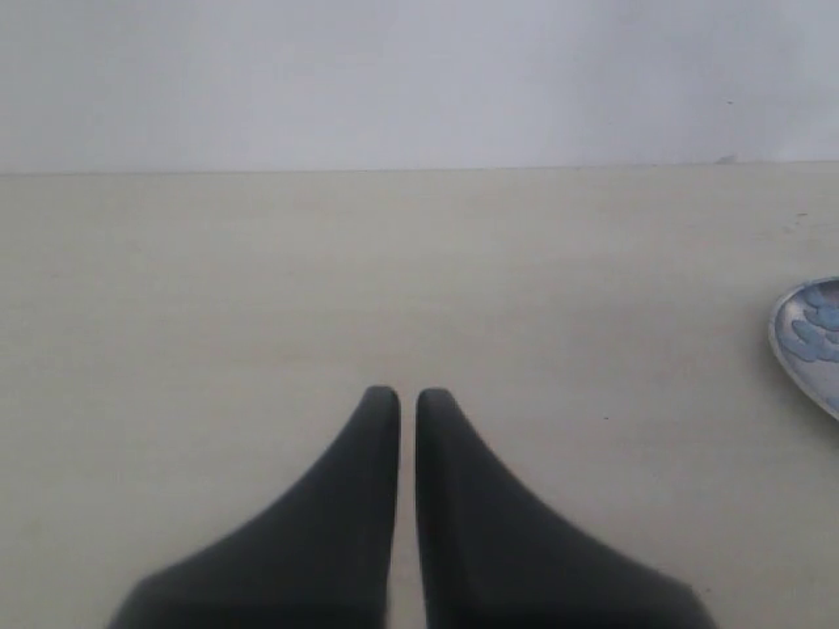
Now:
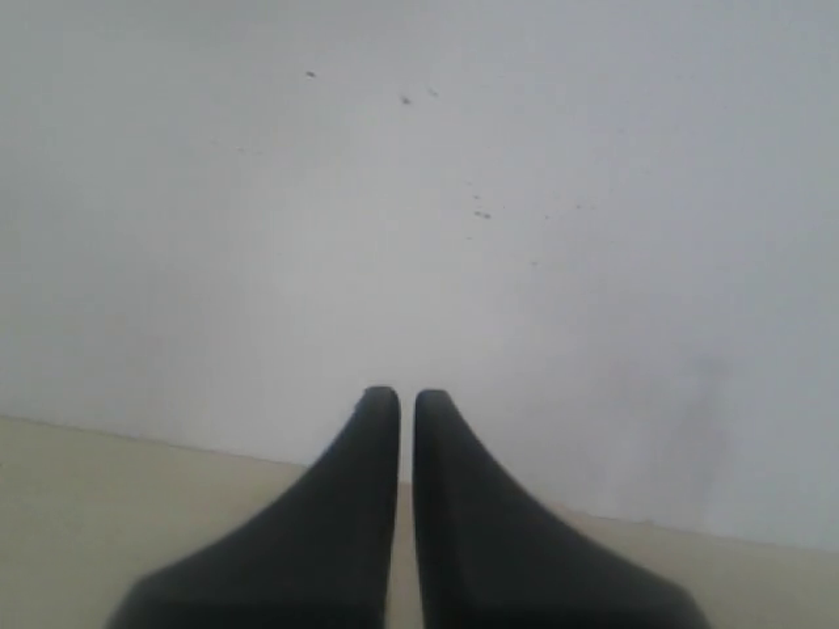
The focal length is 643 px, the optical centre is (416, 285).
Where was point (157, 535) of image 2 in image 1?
[178, 240]
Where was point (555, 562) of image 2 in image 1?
on the gripper
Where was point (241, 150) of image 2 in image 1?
out of view
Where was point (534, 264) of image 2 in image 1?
out of view
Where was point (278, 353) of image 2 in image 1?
[258, 40]
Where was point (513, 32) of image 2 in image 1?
out of view
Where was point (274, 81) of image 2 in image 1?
out of view
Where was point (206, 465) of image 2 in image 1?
[219, 182]
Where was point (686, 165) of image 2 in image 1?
out of view
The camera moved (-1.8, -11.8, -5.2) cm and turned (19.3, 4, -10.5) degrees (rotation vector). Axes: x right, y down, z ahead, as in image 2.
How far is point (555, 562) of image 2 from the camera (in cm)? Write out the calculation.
In image 1: it moves with the camera, so can't triangulate
Depth by eye: about 6.2 cm
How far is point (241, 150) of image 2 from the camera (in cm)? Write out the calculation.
In image 1: out of view, so can't triangulate
Depth by eye: about 64.0 cm
